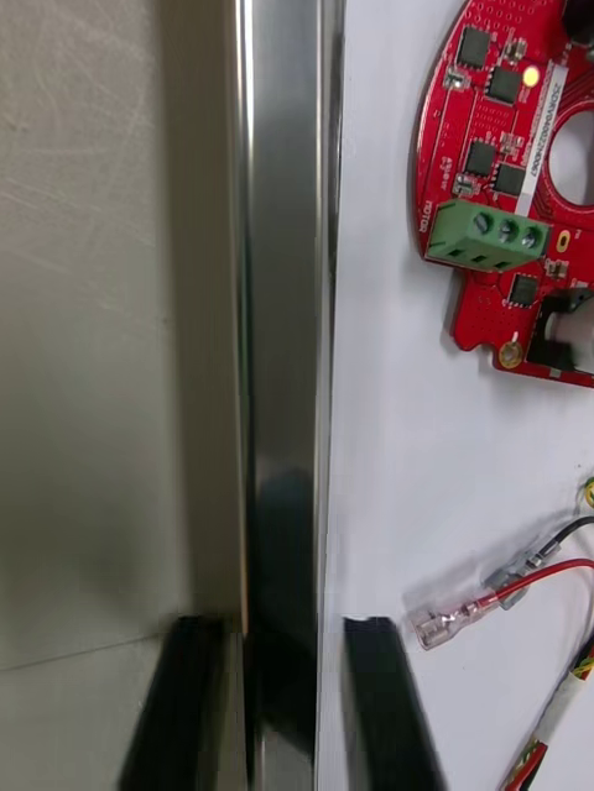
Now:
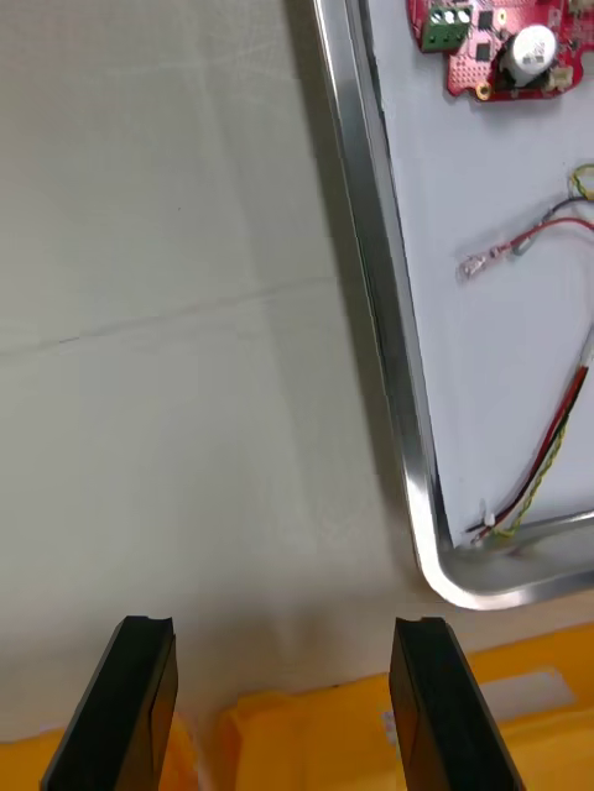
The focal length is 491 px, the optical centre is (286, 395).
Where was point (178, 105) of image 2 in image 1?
out of view
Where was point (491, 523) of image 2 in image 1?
out of view
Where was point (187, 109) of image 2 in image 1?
out of view
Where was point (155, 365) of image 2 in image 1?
out of view
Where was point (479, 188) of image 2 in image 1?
[464, 497]
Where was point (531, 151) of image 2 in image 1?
[546, 446]
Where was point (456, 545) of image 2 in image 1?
out of view
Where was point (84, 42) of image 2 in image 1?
out of view
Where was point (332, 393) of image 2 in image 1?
out of view
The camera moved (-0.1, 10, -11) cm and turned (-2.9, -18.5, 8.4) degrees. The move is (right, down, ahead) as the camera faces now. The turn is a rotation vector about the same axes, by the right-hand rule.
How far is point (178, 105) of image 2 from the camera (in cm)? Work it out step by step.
Same point in image 1: out of view, so can't triangulate
Depth by eye: about 19.4 cm
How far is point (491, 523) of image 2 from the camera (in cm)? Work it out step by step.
Same point in image 1: out of view, so can't triangulate
Depth by eye: about 25.3 cm
